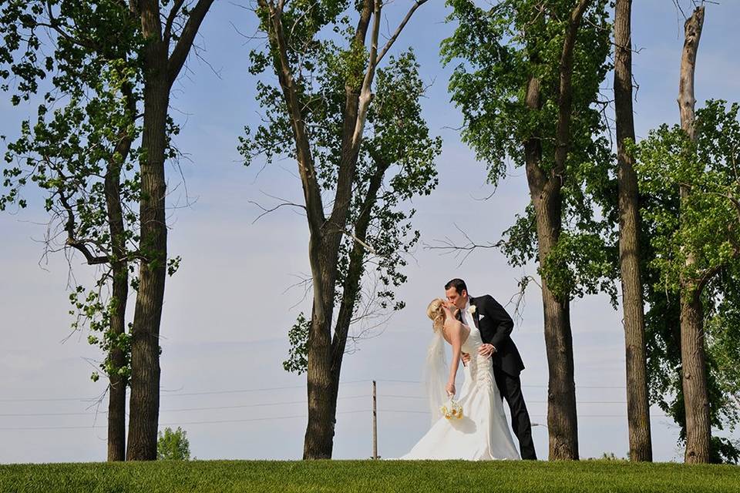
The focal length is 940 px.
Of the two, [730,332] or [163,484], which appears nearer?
[163,484]

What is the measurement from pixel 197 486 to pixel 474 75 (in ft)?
48.2

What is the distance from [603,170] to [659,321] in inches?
179

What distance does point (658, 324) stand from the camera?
946 inches

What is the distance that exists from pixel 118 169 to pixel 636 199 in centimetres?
1137

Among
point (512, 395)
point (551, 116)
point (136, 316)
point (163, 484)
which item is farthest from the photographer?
point (551, 116)

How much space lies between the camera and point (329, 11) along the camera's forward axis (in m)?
22.6

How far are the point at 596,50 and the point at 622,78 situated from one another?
2008mm

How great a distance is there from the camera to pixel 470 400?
602 inches

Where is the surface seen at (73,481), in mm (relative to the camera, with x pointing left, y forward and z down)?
(3671, 11672, 2917)

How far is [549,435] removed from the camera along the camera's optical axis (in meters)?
21.2

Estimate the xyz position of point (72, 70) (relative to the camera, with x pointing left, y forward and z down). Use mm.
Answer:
(6258, 19844, -3709)

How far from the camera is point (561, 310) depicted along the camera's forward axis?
21.8m

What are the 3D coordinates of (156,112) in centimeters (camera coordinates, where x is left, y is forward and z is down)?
(439, 1936, -275)

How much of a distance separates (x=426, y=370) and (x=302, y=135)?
6355 millimetres

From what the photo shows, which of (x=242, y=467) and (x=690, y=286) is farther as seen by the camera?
(x=690, y=286)

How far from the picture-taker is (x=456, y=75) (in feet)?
77.5

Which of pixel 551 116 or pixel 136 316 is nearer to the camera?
pixel 136 316

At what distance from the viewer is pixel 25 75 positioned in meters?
20.0

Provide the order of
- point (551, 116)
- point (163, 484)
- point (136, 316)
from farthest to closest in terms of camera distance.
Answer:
point (551, 116), point (136, 316), point (163, 484)

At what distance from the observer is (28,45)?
782 inches

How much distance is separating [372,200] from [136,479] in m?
13.8

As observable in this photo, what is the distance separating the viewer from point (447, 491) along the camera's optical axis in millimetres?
11711
